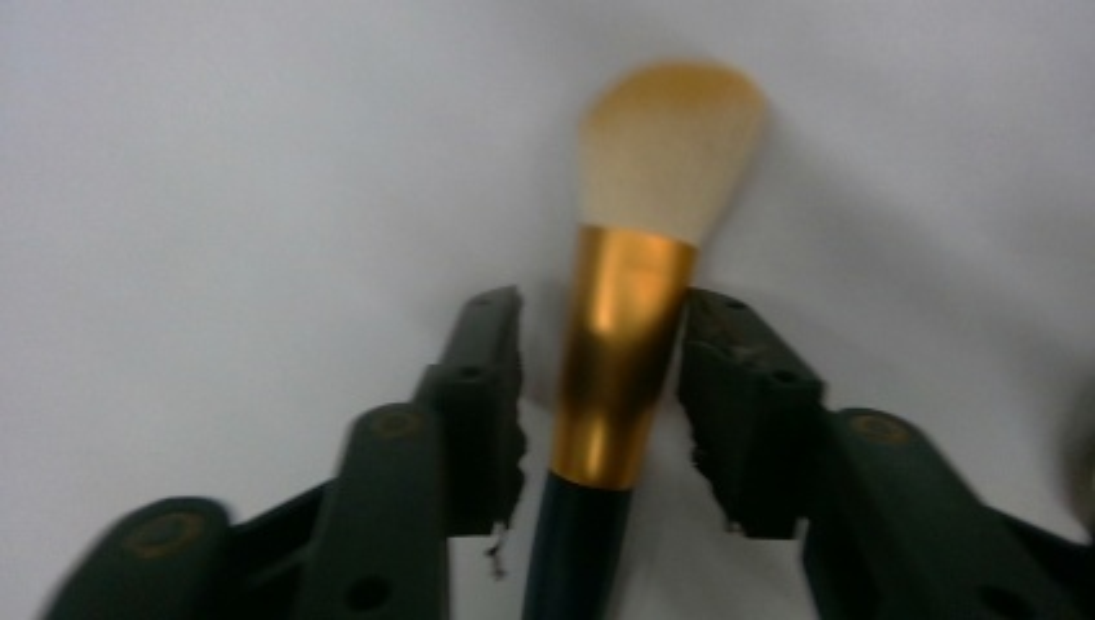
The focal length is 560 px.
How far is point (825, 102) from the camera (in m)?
0.107
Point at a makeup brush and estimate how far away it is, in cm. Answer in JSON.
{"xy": [670, 127], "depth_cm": 10.2}
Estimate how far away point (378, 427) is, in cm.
6.8
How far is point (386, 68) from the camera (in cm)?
11.0
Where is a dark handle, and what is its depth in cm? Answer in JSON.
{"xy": [582, 512], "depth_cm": 8.7}
